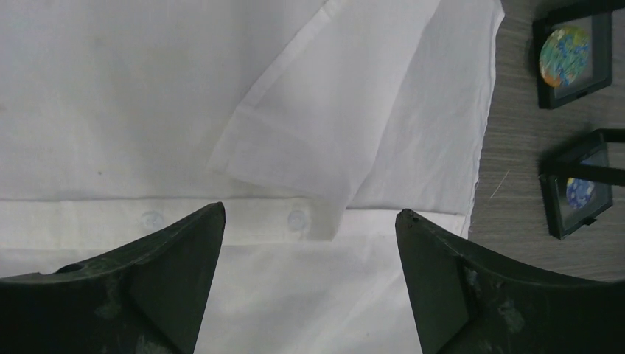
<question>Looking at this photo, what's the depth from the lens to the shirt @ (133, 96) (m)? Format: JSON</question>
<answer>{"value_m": 0.167}</answer>
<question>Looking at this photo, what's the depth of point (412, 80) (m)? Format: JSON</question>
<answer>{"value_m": 0.218}</answer>
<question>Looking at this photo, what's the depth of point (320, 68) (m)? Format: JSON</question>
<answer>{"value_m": 0.197}</answer>
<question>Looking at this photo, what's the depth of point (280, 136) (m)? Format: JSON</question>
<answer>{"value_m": 0.199}</answer>
